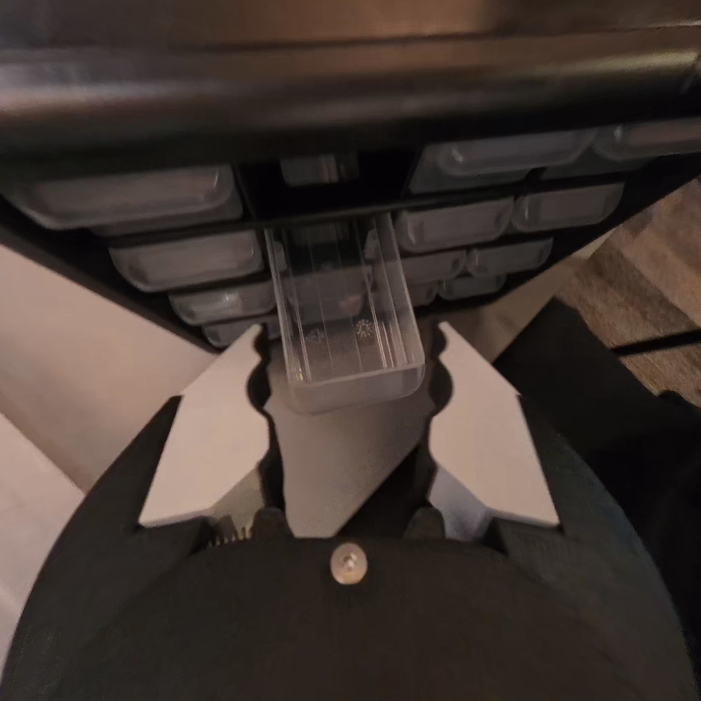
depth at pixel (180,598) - 4.5 cm
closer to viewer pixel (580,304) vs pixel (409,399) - Pixel (409,399)
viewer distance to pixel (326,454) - 25.6 cm
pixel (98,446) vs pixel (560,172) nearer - Pixel (560,172)
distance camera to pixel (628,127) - 9.9 cm
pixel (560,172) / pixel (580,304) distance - 120.6 cm
